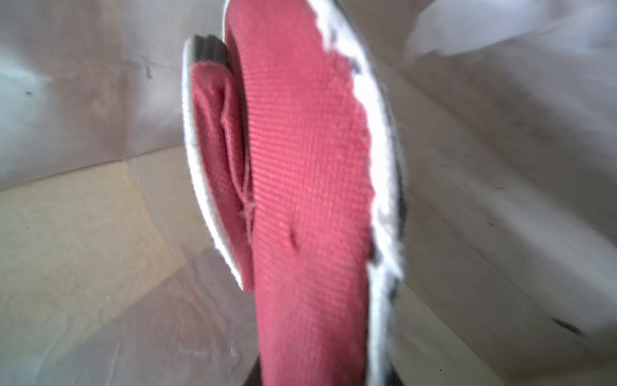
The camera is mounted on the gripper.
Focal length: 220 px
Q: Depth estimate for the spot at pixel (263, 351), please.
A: 0.074 metres
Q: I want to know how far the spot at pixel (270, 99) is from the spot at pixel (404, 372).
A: 0.249 metres
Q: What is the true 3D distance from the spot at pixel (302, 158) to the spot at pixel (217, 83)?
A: 0.039 metres
